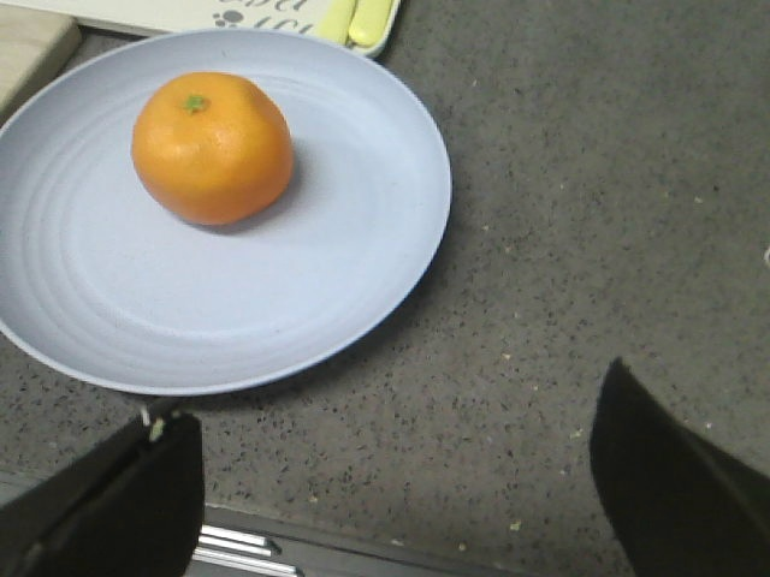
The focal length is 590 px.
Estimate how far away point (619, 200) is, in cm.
31.9
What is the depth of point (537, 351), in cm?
27.1
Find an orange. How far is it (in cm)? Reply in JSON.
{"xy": [212, 147], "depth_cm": 25.8}
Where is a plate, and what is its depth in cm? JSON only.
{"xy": [337, 265], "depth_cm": 29.0}
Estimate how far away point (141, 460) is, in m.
0.09
